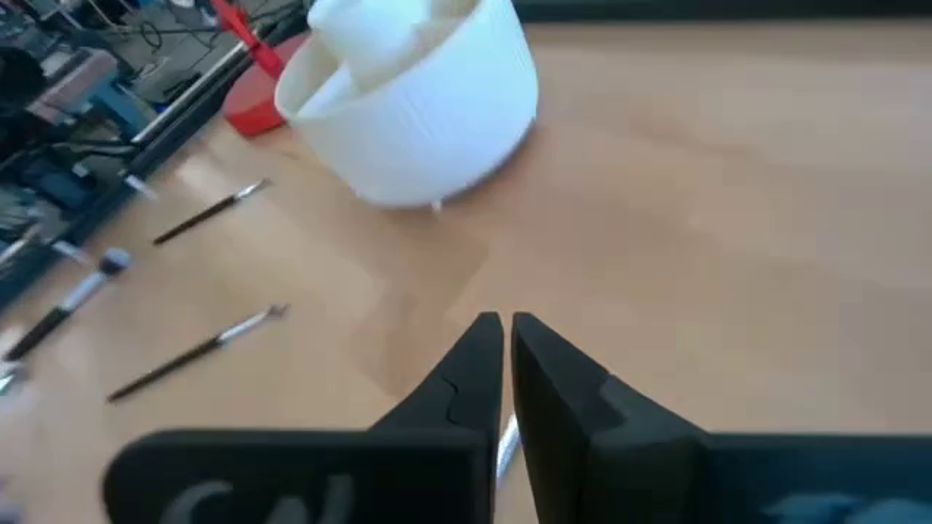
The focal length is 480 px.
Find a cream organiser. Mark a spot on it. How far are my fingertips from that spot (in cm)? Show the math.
Where the fingertips would meet: at (516, 347), depth: about 10.9 cm
Cream organiser: at (415, 108), depth: about 24.0 cm
Forward = object depth - fingertip depth = 24.0 - 10.9 = 13.1 cm
Right of the fingertips: about -3.8 cm
Down from the fingertips: about -9.8 cm
Distance = sqrt(forward^2 + right^2 + down^2) = sqrt(13.1^2 + (-3.8)^2 + (-9.8)^2) = 16.8 cm
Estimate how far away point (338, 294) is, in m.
0.301
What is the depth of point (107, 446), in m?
0.314
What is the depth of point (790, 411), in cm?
15.7
